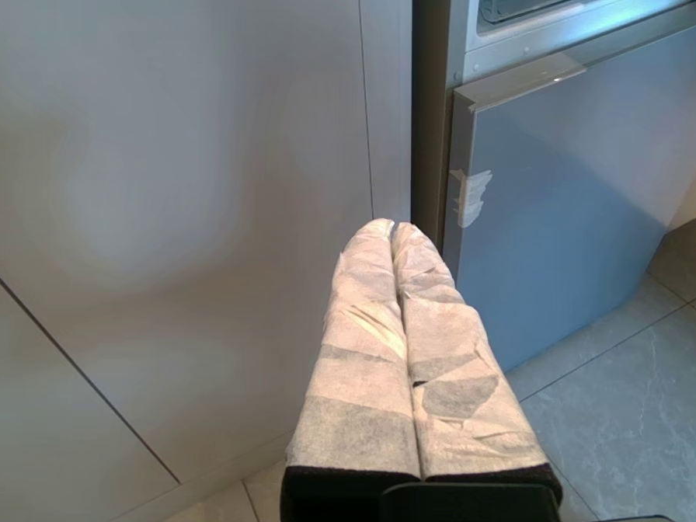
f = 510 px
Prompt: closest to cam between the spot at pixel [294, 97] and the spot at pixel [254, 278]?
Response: The spot at pixel [294, 97].

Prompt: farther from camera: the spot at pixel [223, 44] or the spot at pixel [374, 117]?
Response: The spot at pixel [374, 117].

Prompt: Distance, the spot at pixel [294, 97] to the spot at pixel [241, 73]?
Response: 0.071 m.

